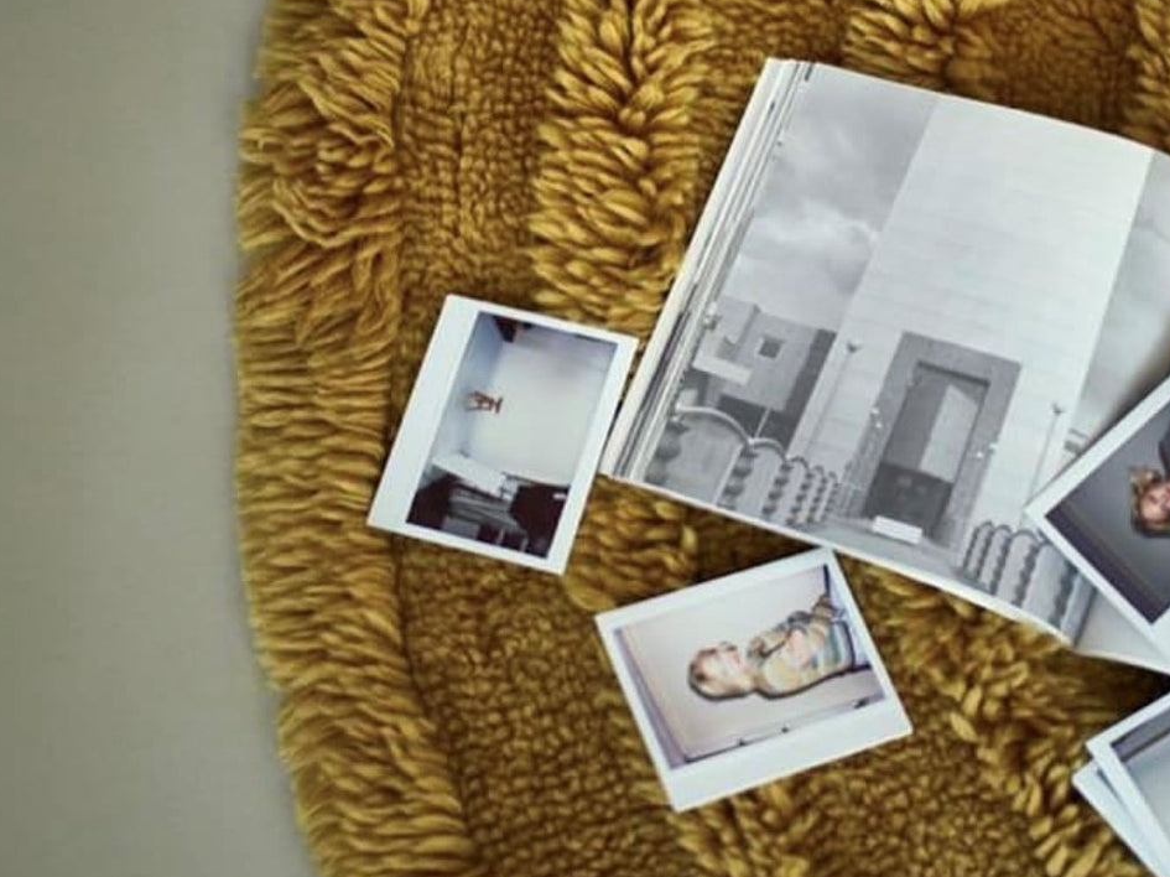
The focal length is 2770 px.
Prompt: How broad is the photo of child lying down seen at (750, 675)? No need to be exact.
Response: Approximately 86 mm.

